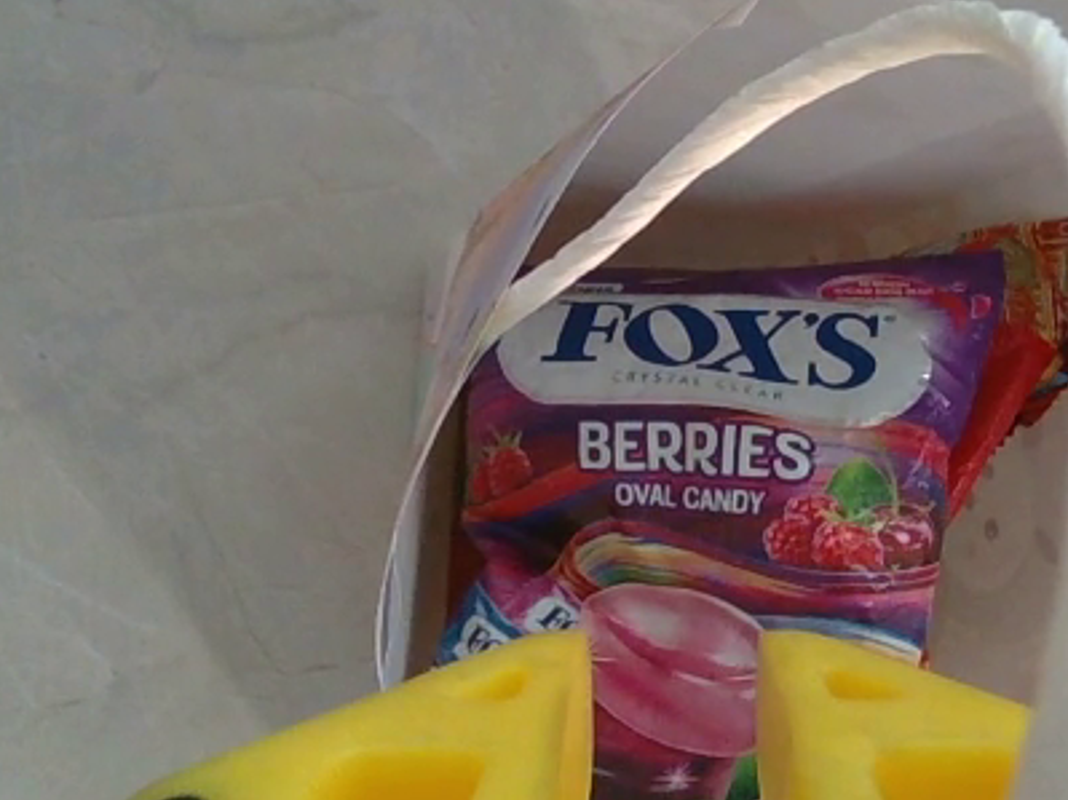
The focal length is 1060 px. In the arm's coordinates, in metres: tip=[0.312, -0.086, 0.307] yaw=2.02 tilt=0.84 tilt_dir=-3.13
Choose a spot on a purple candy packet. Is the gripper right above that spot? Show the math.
Purple candy packet: at (724, 448)
Going straight down, the gripper lands at: (301, 622)
Offset right in the image: about 0.063 m
Offset up in the image: about 0.038 m
Image right, in the arm's axes = (cos(yaw), sin(yaw)) = (cos(2.02), sin(2.02)) = (-0.434, 0.901)
Image up, in the arm's axes = (-sin(yaw), cos(yaw)) = (-0.901, -0.434)
Move = offset right * image right + offset up * image up = 0.063 * (-0.434, 0.901) + 0.038 * (-0.901, -0.434) = (-0.062, 0.040) m
New position = tip + move = (0.312, -0.086) + (-0.062, 0.040) = (0.250, -0.046) m
Distance to move = sqrt((-0.062)^2 + 0.040^2) = 0.074 m
Lined up (within 0.02 m)? 0.074 >= 0.02, so no
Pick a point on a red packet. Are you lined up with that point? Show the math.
Red packet: at (1034, 287)
Going straight down, the gripper lands at: (301, 622)
Offset right in the image: about 0.141 m
Offset up in the image: about 0.079 m
Image right, in the arm's axes = (cos(yaw), sin(yaw)) = (cos(2.02), sin(2.02)) = (-0.434, 0.901)
Image up, in the arm's axes = (-sin(yaw), cos(yaw)) = (-0.901, -0.434)
Move = offset right * image right + offset up * image up = 0.141 * (-0.434, 0.901) + 0.079 * (-0.901, -0.434) = (-0.132, 0.093) m
New position = tip + move = (0.312, -0.086) + (-0.132, 0.093) = (0.180, 0.007) m
Distance to move = sqrt((-0.132)^2 + 0.093^2) = 0.161 m
Lined up (within 0.02 m)? 0.161 >= 0.02, so no
